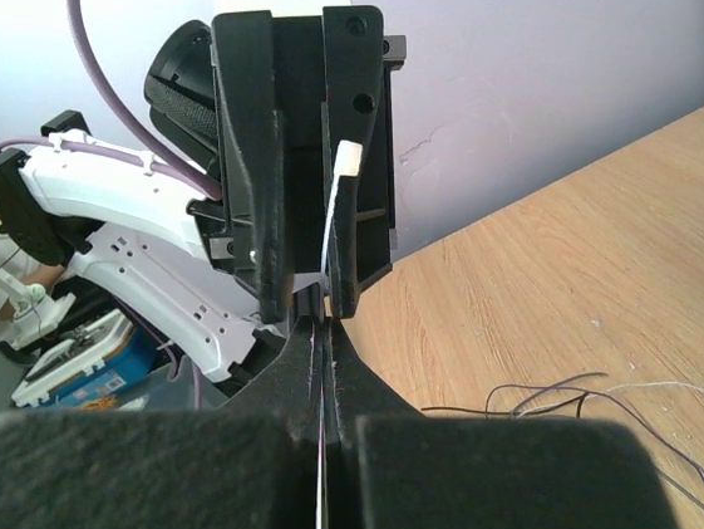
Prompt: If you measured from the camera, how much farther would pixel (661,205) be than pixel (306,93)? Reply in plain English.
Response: How much farther pixel (661,205) is than pixel (306,93) from the camera: 0.444 metres.

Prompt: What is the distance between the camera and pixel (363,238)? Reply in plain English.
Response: Along the camera's viewing axis, pixel (363,238) is 0.193 metres out.

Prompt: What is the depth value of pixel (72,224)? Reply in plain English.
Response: From the lens, pixel (72,224) is about 0.436 metres away.

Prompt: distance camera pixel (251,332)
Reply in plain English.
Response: The distance between the lens and pixel (251,332) is 0.546 metres.

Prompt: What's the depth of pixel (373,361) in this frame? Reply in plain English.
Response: Pixel (373,361) appears at a camera distance of 0.664 metres.

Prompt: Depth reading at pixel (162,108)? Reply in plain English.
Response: Relative to the camera, pixel (162,108) sits at a depth of 0.281 metres.

